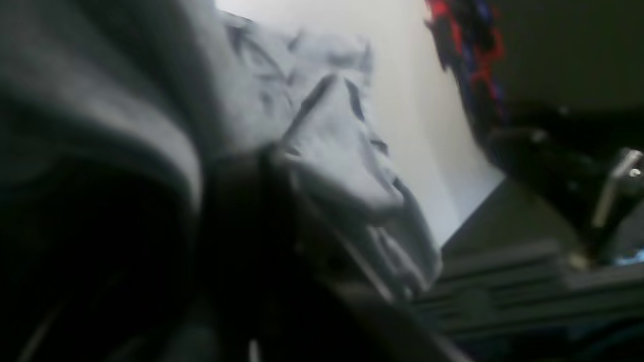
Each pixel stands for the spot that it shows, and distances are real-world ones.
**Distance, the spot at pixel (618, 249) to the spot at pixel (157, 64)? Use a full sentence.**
distance from the spot at pixel (618, 249) to the spot at pixel (157, 64) is roughly 34.1 cm

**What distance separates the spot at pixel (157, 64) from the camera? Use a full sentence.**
The spot at pixel (157, 64) lies at roughly 10.7 cm from the camera.

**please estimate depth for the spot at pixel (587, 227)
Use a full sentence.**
The spot at pixel (587, 227) has a depth from the camera of 38.3 cm.

